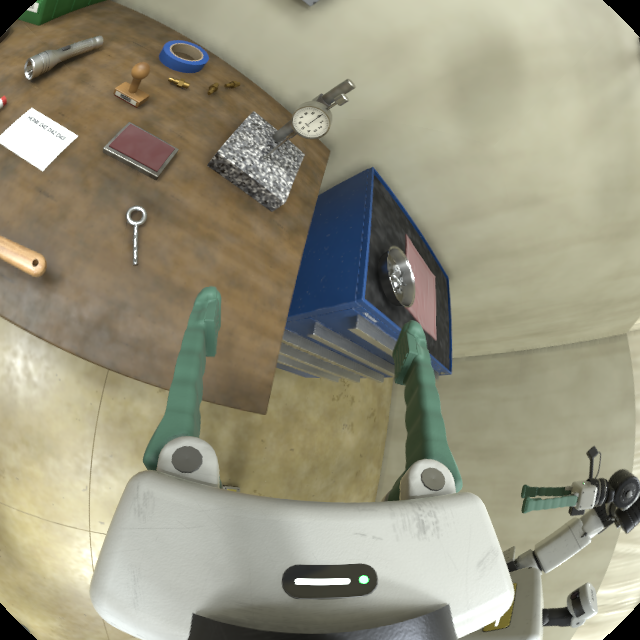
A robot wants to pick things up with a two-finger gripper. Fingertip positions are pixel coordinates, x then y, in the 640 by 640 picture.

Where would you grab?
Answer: [[127, 74], [148, 84]]

